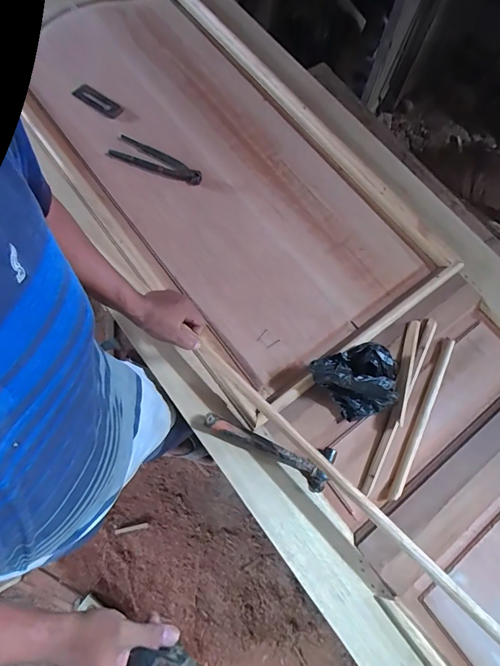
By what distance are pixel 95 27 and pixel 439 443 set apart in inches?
56.16

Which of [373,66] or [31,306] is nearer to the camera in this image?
[31,306]

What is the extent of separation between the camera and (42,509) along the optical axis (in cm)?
34.4

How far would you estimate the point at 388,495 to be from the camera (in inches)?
27.57

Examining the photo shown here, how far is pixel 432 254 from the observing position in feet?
2.834

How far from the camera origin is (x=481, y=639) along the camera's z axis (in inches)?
24.94

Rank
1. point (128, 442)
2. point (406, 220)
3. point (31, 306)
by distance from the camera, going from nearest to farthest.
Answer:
point (31, 306) < point (128, 442) < point (406, 220)

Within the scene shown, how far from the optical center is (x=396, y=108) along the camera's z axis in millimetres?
2051

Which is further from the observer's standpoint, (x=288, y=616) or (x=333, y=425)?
(x=288, y=616)

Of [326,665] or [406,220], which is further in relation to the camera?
[326,665]

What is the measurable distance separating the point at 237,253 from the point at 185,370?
283 millimetres

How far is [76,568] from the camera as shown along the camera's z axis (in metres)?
1.323

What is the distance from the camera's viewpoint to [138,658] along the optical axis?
0.448 m

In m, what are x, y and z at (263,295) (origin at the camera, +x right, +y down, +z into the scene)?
(0.029, -0.079, 0.813)

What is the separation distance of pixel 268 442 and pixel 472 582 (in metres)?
0.424

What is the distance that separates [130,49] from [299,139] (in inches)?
22.21

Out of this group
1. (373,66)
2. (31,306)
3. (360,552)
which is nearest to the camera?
(31,306)

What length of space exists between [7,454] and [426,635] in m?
0.705

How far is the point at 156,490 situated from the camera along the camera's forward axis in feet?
4.734

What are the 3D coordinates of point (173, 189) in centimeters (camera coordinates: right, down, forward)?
(-18.3, -34.1, 90.9)

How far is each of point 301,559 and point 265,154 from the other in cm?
88.4

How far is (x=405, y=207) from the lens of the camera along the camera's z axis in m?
0.911

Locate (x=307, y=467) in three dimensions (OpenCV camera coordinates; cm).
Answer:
(10.2, 24.2, 68.5)
